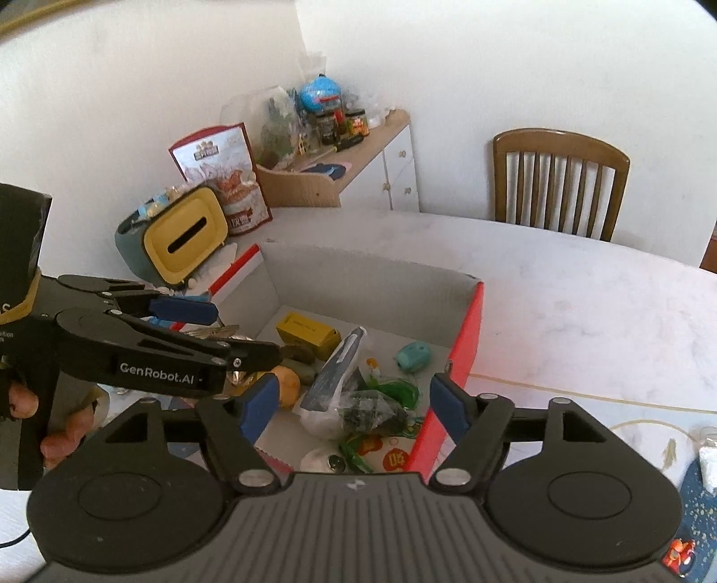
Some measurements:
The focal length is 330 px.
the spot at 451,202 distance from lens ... 1.222 m.
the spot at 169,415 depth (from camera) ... 0.078 m.
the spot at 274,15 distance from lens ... 0.791 m.
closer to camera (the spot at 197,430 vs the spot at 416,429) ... The spot at 197,430.
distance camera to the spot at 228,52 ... 0.696 m.
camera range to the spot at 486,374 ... 0.338 m.
